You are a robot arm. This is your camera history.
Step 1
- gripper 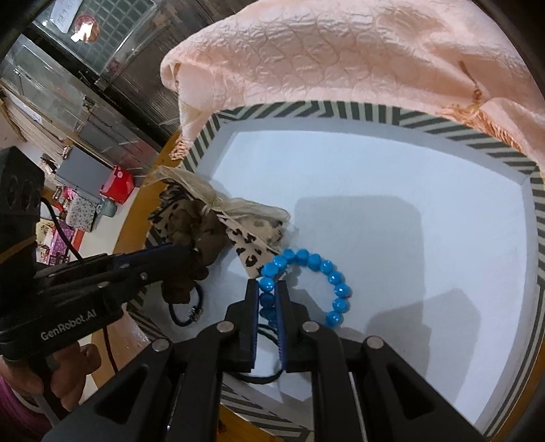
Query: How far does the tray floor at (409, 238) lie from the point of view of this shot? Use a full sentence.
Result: The tray floor at (409, 238) lies at roughly 114 mm from the camera.
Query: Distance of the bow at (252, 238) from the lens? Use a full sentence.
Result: Along the camera's viewing axis, the bow at (252, 238) is 143 mm out.
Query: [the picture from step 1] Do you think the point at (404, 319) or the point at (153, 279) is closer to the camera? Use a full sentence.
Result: Out of the point at (404, 319) and the point at (153, 279), closest to the camera is the point at (404, 319).
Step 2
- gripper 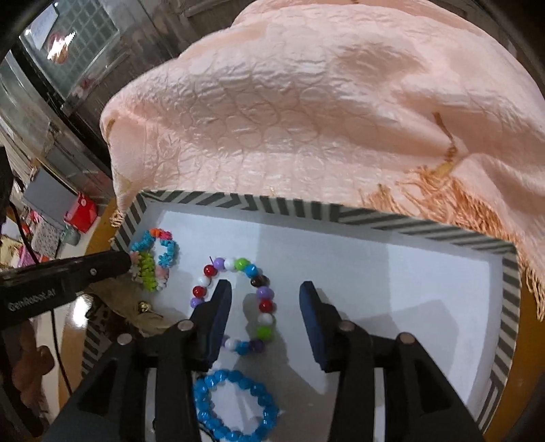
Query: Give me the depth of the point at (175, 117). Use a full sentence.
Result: In camera coordinates, the point at (175, 117) has a depth of 186 mm.
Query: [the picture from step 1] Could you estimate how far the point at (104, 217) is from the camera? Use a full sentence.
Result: Measured from the camera, the point at (104, 217) is 2319 mm away.
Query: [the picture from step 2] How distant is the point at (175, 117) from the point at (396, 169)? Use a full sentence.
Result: Between the point at (396, 169) and the point at (175, 117), the distance is 227 mm.
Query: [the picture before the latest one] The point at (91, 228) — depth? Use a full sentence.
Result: The z-distance from the camera to the point at (91, 228) is 2330 mm.
